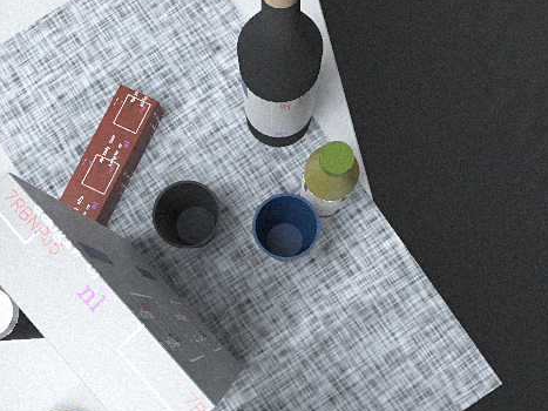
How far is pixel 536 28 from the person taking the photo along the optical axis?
1.58 metres

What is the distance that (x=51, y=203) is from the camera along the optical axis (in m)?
0.44

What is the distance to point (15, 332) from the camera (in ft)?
1.94

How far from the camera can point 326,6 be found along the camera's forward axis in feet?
5.22

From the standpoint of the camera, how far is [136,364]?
37.5 cm

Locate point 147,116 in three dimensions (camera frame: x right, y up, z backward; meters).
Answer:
(-0.141, 0.098, -0.705)

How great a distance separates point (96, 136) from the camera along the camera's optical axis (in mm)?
701

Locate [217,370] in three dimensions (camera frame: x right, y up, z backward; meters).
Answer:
(-0.045, -0.131, -0.500)

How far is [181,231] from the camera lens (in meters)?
0.72

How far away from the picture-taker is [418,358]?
27.47 inches

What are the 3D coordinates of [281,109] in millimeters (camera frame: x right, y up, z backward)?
(6, 91, -614)

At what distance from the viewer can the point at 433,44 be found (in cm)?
157.1
